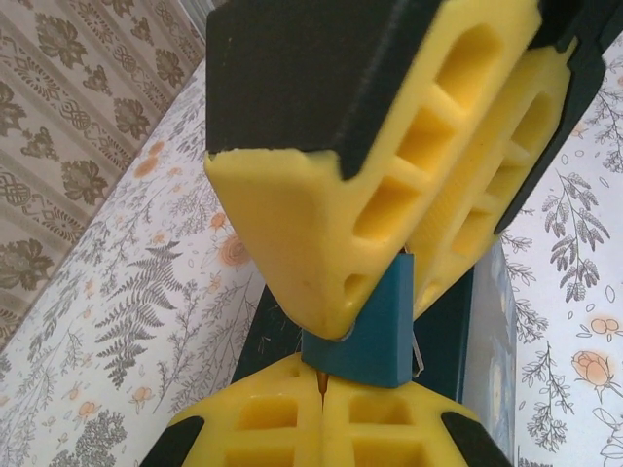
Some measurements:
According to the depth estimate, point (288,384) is three inches from the camera.
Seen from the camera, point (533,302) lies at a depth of ten inches.
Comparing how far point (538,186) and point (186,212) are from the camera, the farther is point (186,212).
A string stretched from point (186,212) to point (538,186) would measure fourteen inches.
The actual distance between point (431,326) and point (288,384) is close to two inches.
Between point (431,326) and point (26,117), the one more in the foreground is point (431,326).
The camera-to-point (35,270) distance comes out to twenty inches.
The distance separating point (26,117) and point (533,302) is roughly twenty-four inches.
